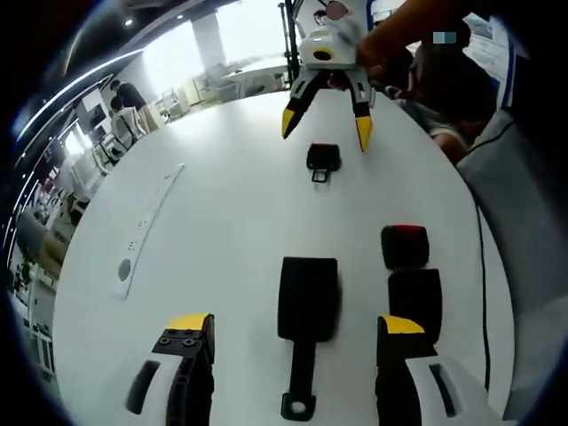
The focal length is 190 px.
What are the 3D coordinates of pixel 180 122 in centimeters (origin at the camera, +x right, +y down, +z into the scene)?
(-43.9, -40.7, 55.9)

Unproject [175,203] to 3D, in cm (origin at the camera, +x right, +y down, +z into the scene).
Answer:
(-20.2, -3.9, 27.7)

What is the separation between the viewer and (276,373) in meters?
0.134

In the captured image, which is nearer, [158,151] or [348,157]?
[348,157]

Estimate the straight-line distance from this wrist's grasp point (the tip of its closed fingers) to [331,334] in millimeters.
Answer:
63

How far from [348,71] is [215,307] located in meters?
0.348

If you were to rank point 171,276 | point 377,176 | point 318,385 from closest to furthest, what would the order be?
point 318,385 < point 171,276 < point 377,176

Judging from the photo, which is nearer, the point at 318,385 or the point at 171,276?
the point at 318,385

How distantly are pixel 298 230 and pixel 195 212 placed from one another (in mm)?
160

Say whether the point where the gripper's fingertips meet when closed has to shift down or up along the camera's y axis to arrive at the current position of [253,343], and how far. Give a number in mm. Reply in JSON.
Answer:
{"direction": "down", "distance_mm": 54}

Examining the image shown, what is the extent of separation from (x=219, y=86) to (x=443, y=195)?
91.68 inches

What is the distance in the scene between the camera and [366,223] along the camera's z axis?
213 millimetres

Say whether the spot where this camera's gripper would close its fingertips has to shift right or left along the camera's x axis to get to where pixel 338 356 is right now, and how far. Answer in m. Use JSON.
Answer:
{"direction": "right", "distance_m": 0.038}

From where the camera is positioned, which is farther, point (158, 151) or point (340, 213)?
point (158, 151)

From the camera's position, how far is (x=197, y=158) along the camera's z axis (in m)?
0.349

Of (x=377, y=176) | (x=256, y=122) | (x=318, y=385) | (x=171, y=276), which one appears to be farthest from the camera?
(x=256, y=122)

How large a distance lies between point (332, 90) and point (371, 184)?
1.646ft

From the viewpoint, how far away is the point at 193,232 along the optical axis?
0.773 ft

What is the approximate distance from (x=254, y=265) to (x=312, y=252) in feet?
0.215

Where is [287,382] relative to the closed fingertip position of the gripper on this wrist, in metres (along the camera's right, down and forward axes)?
(-0.008, 0.084, 0.012)

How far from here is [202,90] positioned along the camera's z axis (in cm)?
273.7

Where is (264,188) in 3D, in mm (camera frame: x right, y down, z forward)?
(-40, -55, 264)

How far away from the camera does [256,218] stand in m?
0.235

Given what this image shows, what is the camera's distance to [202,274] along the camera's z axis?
0.199 m

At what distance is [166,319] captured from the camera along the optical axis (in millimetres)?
168

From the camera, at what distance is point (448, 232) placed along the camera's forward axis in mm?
188

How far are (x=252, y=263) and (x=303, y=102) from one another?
23.6cm
